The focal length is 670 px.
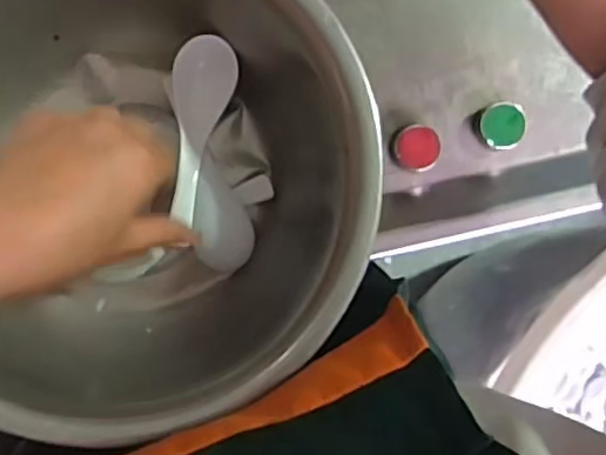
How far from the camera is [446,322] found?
49.35 inches

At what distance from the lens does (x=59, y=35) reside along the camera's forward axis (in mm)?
372

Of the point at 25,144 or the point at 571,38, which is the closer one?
the point at 25,144

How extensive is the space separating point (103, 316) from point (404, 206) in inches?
8.07

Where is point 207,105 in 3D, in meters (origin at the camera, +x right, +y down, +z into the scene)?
(-0.057, -0.070, 0.381)

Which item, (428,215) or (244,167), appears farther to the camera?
(428,215)

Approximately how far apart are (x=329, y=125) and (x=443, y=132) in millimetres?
117

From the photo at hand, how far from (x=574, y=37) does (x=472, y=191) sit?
0.497 feet

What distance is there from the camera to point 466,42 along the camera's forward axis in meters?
0.423

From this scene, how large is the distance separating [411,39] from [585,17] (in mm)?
129

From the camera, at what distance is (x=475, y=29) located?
42.2 centimetres

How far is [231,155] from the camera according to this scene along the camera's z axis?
39.7 centimetres

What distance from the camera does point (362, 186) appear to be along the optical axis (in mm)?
325

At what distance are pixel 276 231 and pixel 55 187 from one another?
158 mm

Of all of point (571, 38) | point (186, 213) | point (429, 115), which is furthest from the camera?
point (429, 115)

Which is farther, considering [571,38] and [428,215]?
[428,215]

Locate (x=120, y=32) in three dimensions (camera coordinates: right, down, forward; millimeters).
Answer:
(-110, -116, 389)

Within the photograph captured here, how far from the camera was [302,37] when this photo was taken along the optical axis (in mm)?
330

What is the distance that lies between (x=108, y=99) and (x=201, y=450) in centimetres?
23.2

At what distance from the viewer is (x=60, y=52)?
0.377 metres

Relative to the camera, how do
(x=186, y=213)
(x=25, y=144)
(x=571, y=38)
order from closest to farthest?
1. (x=25, y=144)
2. (x=571, y=38)
3. (x=186, y=213)

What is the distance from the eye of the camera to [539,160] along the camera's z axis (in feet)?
1.463

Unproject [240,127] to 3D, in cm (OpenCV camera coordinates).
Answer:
(-4.0, -6.0, 40.1)
